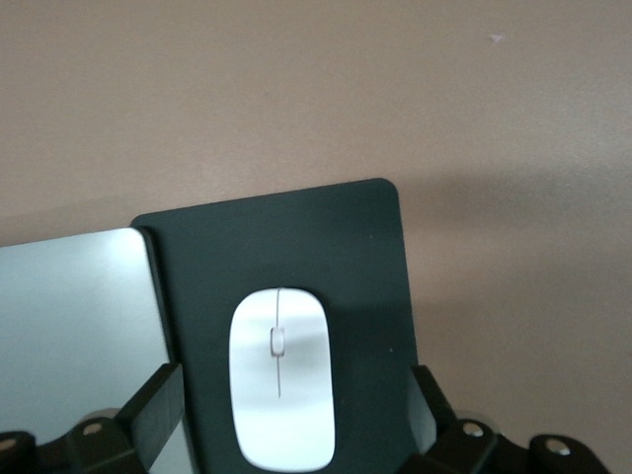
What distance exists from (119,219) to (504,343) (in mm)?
241

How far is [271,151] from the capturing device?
220mm

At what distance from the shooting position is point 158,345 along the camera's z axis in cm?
22.8

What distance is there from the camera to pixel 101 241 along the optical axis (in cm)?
22.3

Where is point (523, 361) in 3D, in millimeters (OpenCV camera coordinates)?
(119, 70, 221)

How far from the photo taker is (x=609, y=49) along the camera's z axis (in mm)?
199

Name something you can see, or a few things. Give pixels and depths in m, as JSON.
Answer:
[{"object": "silver slab", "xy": [69, 316], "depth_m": 0.231}, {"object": "mouse", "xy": [281, 377], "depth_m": 0.216}, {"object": "black mat", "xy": [365, 257], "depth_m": 0.222}]

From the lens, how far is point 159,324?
226 mm

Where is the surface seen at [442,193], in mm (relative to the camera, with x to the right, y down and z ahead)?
(69, -27, 215)

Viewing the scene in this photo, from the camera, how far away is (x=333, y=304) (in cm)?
22.7

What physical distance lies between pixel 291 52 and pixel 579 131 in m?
0.162

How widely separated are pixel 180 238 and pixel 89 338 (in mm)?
83

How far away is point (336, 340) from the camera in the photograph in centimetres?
23.0

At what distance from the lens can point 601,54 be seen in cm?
19.9

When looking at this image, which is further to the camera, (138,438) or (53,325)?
(53,325)

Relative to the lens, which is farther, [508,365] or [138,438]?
[508,365]

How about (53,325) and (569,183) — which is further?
(53,325)

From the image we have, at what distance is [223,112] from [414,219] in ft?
0.413
